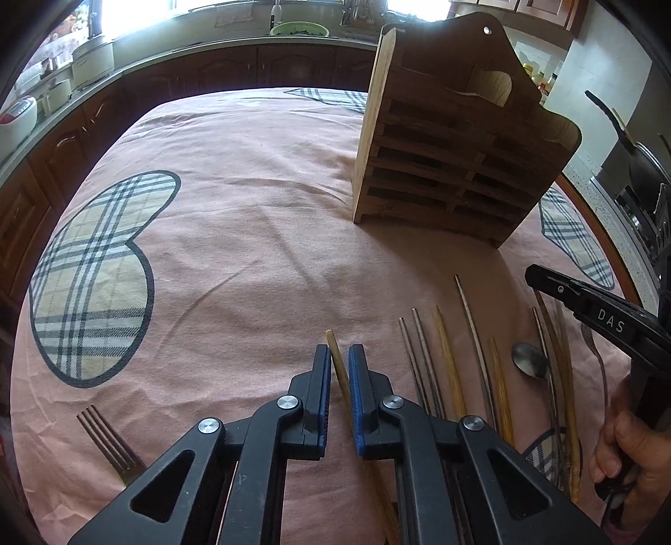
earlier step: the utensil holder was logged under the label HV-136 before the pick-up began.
- How far does the wooden slatted utensil holder at column 453, row 138 sit from the metal spoon at column 530, row 360? A rough figure will do.
- About 6 inches.
- From where the camera is, is the wooden slatted utensil holder at column 453, row 138 the more distant one compared to the metal spoon at column 530, row 360?
- No.
- dist point column 401, row 85 to point column 273, row 216? A rough figure will do.
- About 5 inches.
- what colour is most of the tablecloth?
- the tablecloth is mostly pink.
- Please verify whether the lens is less than 9 inches from point column 401, row 85.
- Yes.
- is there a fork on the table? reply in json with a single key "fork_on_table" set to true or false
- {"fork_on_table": true}
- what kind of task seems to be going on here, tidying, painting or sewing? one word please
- tidying
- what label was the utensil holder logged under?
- it was logged under HV-136.
